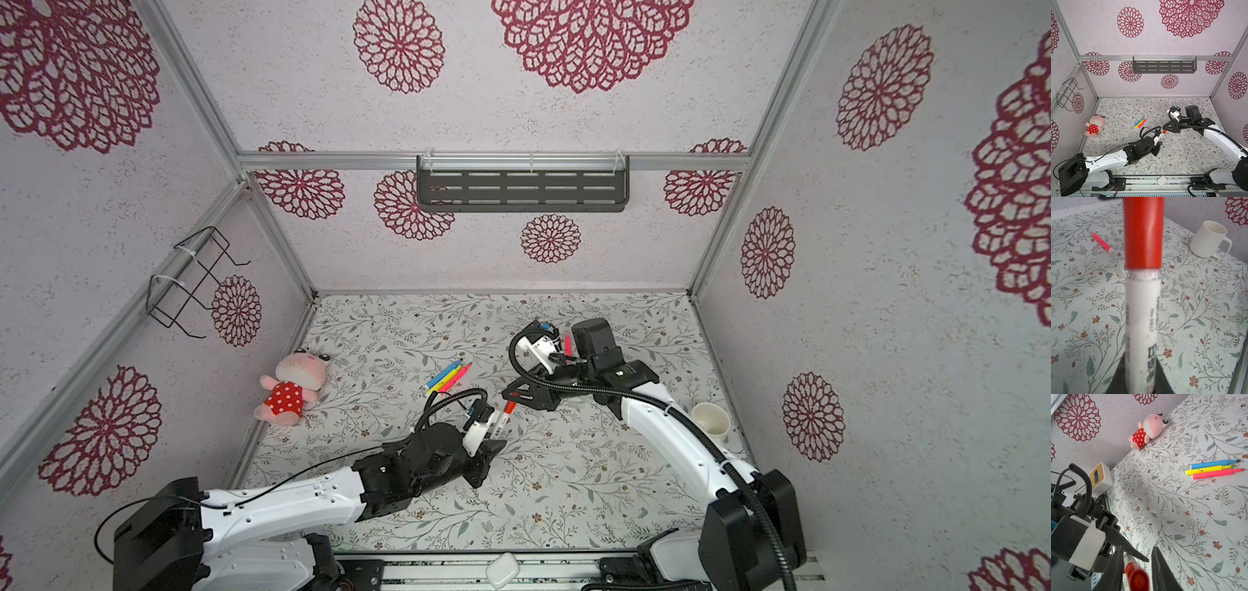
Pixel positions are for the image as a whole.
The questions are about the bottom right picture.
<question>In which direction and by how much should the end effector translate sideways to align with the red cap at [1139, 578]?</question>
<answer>0.002 m right</answer>
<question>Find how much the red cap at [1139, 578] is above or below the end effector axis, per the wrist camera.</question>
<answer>0.010 m down</answer>
